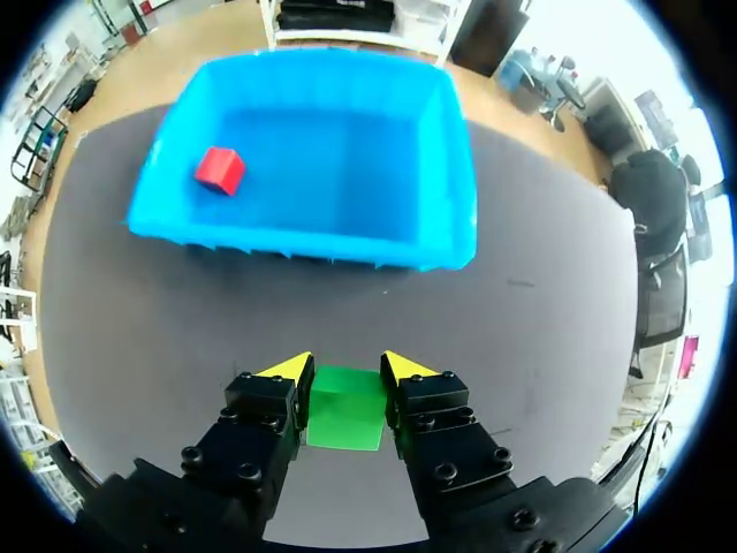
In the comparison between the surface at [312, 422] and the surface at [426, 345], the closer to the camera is the surface at [312, 422].
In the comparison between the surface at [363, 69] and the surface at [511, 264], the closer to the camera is the surface at [363, 69].
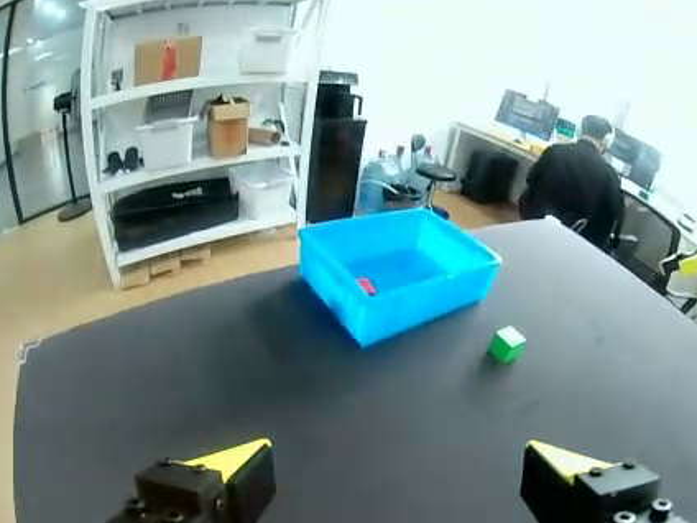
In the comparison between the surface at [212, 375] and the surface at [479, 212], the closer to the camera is the surface at [212, 375].
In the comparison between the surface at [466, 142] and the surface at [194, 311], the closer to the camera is the surface at [194, 311].
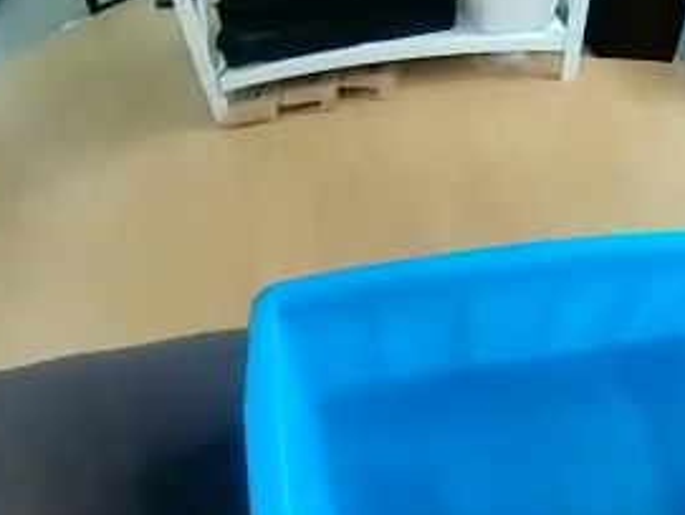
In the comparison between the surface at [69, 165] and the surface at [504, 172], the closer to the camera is the surface at [504, 172].
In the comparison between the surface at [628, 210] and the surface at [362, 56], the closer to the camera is the surface at [628, 210].
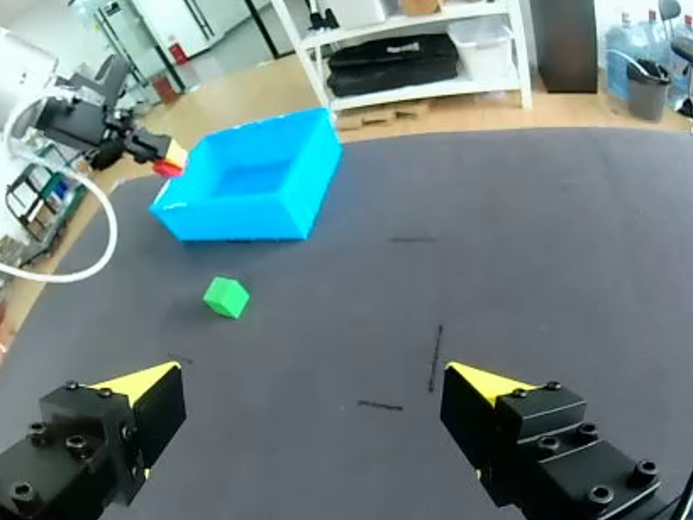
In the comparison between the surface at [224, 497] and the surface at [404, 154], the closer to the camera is the surface at [224, 497].
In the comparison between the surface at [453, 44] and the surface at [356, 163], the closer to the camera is the surface at [356, 163].
